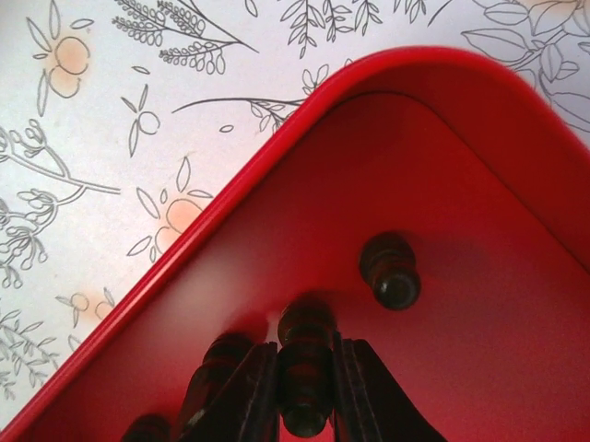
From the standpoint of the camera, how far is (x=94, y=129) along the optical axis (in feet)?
0.394

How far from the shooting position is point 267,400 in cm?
7.7

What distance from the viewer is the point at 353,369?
0.254 ft

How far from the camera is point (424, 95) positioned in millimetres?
93

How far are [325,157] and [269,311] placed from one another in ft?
0.164

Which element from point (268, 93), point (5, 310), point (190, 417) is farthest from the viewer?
point (5, 310)

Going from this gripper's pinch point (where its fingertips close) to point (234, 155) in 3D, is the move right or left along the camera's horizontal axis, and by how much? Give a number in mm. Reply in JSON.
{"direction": "left", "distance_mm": 22}

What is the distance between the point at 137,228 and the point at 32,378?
0.227ft

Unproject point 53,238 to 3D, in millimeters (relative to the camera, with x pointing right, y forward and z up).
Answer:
(-78, 128, -6)

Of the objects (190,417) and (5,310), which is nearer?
(190,417)

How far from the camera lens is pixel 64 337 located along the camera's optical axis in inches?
5.30

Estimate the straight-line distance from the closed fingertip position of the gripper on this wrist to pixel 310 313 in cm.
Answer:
2.1

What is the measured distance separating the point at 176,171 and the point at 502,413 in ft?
0.411

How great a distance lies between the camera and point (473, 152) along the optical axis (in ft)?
0.346

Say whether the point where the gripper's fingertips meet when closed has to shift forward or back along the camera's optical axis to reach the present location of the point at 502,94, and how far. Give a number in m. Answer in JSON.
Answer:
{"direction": "back", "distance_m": 0.040}

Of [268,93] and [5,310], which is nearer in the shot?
[268,93]

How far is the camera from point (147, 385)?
0.429ft

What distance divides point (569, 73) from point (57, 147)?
14.9 cm

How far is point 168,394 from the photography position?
5.16 inches

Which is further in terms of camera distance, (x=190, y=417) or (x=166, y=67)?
(x=166, y=67)

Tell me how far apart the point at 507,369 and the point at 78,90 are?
15.4cm

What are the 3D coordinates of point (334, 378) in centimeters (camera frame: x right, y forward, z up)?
(0.8, 8.3, -3.3)

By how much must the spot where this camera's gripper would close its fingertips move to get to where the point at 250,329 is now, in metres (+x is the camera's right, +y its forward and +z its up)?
(-0.018, 0.029, 0.001)

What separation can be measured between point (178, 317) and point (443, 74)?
0.103 m

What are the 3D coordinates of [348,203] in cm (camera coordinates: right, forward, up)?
(1.5, 11.3, 0.5)

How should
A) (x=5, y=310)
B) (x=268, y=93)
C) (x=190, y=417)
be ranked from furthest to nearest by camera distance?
(x=5, y=310) → (x=268, y=93) → (x=190, y=417)

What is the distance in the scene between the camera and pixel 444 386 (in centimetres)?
12.1
